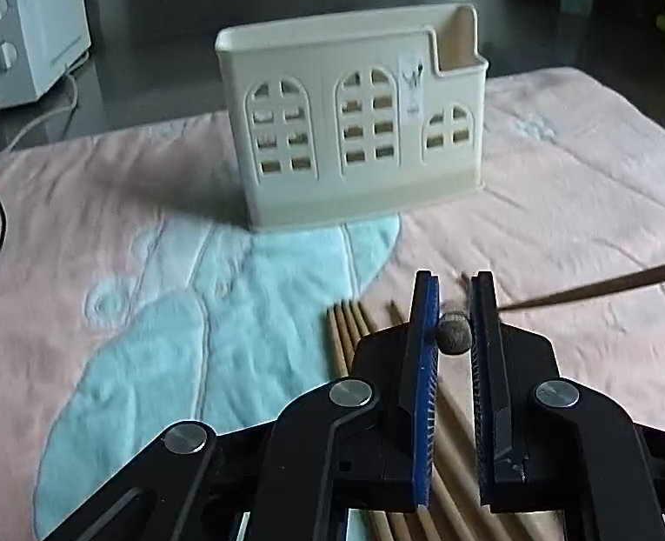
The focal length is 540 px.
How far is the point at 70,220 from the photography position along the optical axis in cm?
44.9

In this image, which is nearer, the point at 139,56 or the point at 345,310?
the point at 345,310

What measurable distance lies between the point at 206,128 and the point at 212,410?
0.375 metres

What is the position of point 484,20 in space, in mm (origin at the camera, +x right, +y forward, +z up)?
(281, 910, 474)

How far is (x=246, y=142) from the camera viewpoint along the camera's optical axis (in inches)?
14.52

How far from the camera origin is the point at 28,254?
1.362ft

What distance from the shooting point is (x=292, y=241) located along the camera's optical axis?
40.0cm

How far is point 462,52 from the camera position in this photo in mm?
386

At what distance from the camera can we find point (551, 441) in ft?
0.245

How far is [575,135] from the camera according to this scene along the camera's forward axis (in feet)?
1.585

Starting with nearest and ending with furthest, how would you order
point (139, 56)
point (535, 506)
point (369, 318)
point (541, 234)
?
point (535, 506) → point (369, 318) → point (541, 234) → point (139, 56)

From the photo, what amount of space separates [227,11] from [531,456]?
1112 mm

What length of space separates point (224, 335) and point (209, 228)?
121mm

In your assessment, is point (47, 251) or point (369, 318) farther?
point (47, 251)

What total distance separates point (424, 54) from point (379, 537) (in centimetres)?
29.8

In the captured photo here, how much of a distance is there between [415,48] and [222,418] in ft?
0.867

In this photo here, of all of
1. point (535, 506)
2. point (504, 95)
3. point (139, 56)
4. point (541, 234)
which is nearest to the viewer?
point (535, 506)

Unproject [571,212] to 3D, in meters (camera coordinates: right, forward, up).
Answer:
(0.186, 0.388, 0.042)

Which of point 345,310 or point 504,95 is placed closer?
point 345,310

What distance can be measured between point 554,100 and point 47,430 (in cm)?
57.9

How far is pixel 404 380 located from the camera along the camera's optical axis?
0.297ft

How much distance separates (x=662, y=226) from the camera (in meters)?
0.353

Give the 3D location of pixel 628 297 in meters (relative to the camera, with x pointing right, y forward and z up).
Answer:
(0.188, 0.310, -0.024)
